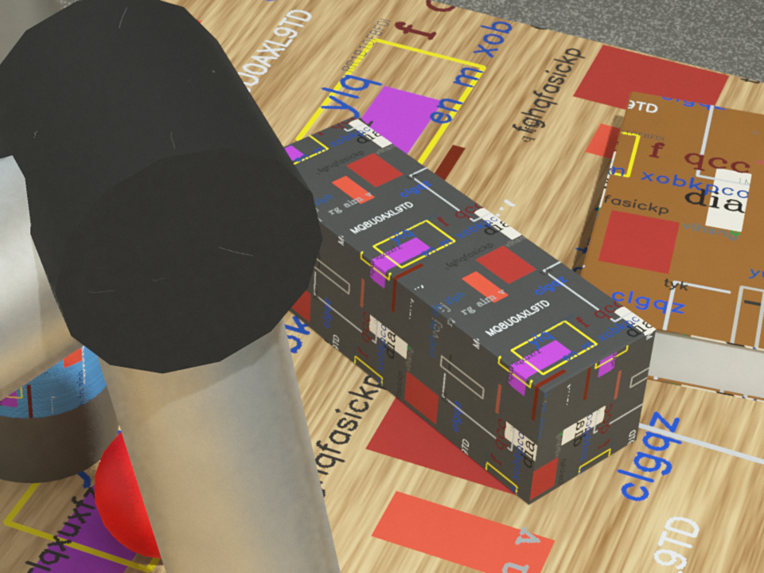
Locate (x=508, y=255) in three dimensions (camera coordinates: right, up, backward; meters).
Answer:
(0.059, 0.015, -0.965)

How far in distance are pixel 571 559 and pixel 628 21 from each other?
6.854 feet

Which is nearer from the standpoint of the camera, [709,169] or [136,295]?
[136,295]

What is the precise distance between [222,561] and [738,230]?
50.4 centimetres

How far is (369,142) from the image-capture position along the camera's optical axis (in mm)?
1031

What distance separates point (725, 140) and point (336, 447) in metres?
0.303

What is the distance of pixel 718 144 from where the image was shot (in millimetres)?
1112

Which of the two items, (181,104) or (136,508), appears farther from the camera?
(136,508)

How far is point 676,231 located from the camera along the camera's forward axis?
41.28 inches

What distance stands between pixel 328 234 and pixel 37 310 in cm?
44.6

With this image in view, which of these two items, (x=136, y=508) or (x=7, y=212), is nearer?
(x=7, y=212)

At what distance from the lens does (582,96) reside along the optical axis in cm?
120.1

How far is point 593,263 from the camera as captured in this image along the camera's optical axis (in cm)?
102.4

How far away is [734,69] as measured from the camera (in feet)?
9.300

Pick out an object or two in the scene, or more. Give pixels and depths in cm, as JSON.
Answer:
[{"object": "box", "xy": [467, 316], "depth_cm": 92.8}]

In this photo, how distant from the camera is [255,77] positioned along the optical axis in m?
1.199

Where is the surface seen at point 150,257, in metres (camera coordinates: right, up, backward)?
(-0.058, 0.007, -0.517)

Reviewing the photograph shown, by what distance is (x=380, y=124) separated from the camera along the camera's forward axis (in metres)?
1.168
